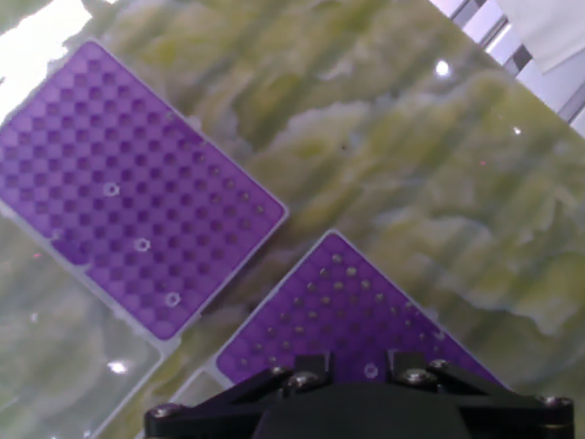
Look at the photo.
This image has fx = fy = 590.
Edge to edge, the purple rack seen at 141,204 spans 8.0 cm.
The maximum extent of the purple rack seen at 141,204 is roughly 12.0 cm.
